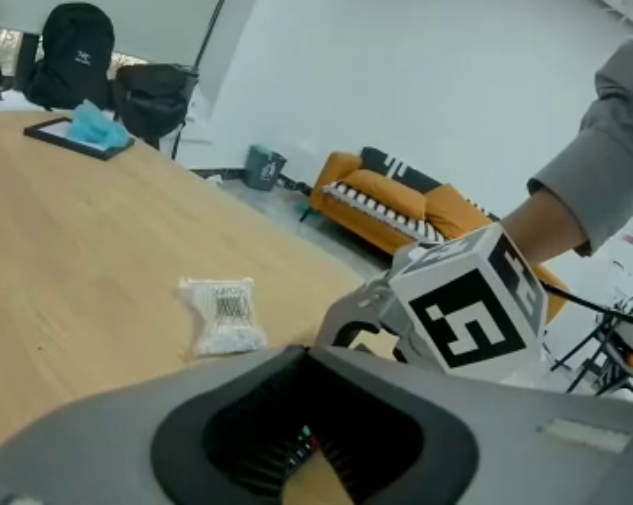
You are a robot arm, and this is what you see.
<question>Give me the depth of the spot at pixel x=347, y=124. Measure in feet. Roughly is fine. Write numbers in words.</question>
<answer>Seven feet</answer>
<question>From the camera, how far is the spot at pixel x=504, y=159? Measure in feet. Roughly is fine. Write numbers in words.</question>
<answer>Six feet</answer>
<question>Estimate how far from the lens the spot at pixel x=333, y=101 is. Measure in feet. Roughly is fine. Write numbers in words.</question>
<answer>Seven feet</answer>
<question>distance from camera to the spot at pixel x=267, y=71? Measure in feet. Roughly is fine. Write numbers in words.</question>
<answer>Five feet</answer>
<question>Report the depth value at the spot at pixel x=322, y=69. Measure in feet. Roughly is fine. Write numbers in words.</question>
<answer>Six feet</answer>
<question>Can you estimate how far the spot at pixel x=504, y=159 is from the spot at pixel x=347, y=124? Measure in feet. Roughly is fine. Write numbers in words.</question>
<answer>Four feet</answer>
